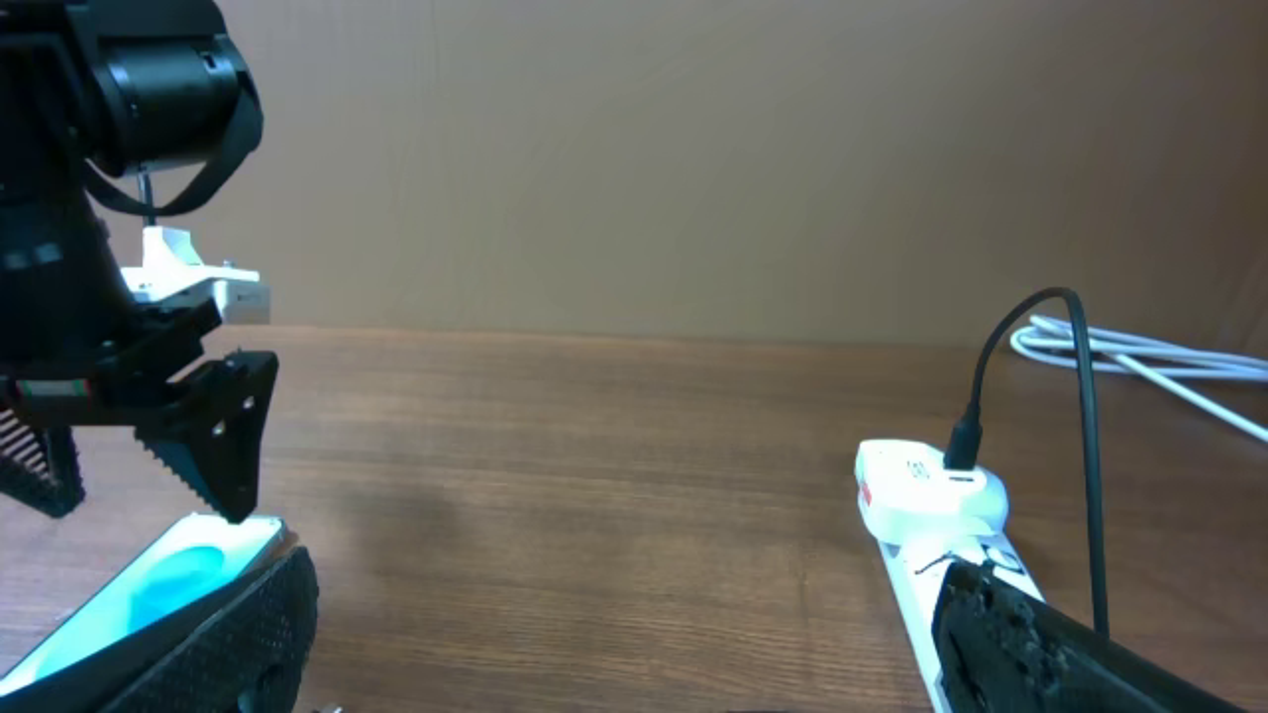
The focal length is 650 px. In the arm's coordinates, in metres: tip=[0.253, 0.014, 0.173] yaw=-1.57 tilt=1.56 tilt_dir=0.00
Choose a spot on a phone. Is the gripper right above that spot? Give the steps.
Phone: pixel (205, 551)
Going straight down, the gripper lands: below the image
Error right in the image ≈ -0.235 m
Error up in the image ≈ 0.201 m
Image right, in the arm's axes = (cos(yaw), sin(yaw)) = (cos(-1.57), sin(-1.57)) = (0.001, -1.000)
Image up, in the arm's axes = (-sin(yaw), cos(yaw)) = (1.000, 0.001)
Move = error right × image right + error up × image up = -0.235 × (0.001, -1.000) + 0.201 × (1.000, 0.001) = (0.201, 0.235) m
Target = tip + move = (0.253, 0.014) + (0.201, 0.235) = (0.454, 0.249) m
Length of the move = √(0.201² + 0.235²) = 0.309 m
Lined up (within 0.02 m)? 0.309 ≥ 0.02, so no
